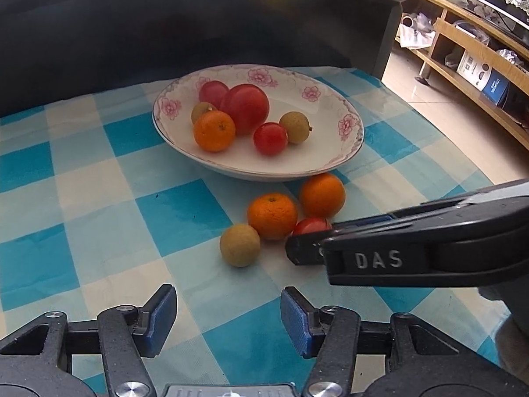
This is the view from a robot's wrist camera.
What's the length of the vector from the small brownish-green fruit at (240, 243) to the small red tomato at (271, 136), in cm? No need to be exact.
Approximately 10 centimeters
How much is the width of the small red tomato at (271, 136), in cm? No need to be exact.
Approximately 3 centimeters
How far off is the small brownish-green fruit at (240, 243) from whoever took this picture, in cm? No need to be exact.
Approximately 19 centimeters
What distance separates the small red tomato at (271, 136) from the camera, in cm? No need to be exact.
Approximately 25 centimeters
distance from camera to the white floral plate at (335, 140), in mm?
Approximately 274 millimeters
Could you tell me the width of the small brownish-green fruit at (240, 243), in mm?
Approximately 24 millimeters
